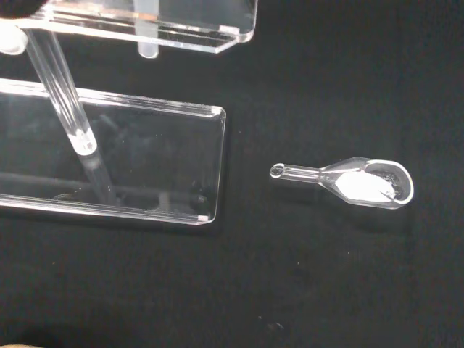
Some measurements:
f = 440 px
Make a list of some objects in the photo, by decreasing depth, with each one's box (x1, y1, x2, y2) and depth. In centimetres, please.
- glass weighing funnel: [270, 157, 414, 209], 33.8 cm
- white powder: [335, 171, 394, 202], 33.6 cm
- glass weighing funnel: [0, 0, 256, 225], 32.7 cm

